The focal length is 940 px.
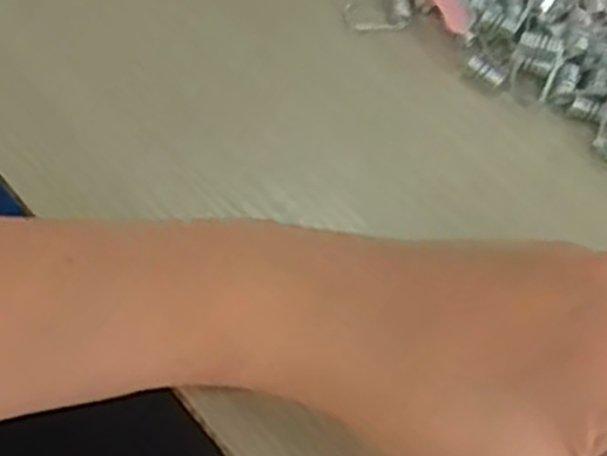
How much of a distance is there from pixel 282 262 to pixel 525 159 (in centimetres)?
12.4

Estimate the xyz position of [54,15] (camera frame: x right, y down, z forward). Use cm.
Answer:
(-9.3, -7.9, 34.0)

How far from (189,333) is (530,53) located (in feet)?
0.544

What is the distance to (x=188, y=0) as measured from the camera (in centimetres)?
34.4

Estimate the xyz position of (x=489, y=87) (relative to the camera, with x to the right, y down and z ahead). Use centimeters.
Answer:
(6.4, -5.0, 34.1)

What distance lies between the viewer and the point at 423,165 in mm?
326

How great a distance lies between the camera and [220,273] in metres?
0.240

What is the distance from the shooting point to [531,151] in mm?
334

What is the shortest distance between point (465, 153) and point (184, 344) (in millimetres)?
136

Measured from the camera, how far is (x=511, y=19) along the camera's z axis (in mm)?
343

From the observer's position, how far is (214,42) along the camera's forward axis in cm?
33.7

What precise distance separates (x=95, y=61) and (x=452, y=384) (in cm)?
17.8

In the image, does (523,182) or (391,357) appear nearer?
(391,357)

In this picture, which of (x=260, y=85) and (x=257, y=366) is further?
(x=260, y=85)

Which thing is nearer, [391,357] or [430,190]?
[391,357]

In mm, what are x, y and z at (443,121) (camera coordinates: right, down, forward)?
(48, -37, 336)

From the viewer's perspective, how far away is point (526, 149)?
1.094ft

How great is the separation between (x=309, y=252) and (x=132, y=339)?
5.1cm

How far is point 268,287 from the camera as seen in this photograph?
240 mm

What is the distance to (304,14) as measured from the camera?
0.350 metres

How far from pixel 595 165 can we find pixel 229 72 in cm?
12.8
